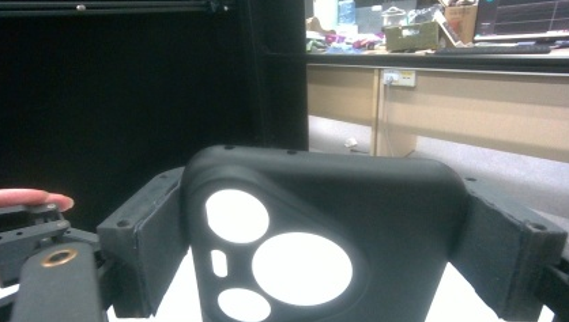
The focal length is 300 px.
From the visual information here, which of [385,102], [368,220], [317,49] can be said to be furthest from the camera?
[317,49]

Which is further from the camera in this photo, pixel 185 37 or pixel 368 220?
pixel 185 37

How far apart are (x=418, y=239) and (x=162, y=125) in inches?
52.42

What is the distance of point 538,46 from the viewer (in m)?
1.331

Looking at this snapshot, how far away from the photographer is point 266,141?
1654 mm

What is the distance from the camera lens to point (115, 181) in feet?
3.810

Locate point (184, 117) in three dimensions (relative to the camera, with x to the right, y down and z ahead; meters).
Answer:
(-0.458, -0.200, 1.356)

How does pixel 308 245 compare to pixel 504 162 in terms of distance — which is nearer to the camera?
pixel 308 245

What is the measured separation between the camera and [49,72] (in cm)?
93.6

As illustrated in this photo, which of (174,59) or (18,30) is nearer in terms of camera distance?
(18,30)

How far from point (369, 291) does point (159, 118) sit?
51.93 inches

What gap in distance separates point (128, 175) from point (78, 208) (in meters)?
0.207

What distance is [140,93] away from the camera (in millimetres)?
1177

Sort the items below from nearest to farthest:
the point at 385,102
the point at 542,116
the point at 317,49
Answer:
the point at 542,116 → the point at 385,102 → the point at 317,49

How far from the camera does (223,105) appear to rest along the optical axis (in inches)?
59.67

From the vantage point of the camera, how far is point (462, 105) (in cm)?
140.5

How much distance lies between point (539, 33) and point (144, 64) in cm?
178.5

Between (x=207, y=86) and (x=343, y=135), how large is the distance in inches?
56.03

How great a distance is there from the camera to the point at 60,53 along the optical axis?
0.951 meters

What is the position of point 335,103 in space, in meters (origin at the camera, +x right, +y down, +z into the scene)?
(0.321, -0.360, 1.865)

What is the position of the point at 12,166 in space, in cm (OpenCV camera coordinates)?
(-83.9, 1.7, 90.8)

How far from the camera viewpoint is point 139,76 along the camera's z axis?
116.3 centimetres

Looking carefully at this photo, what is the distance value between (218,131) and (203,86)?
0.241 m
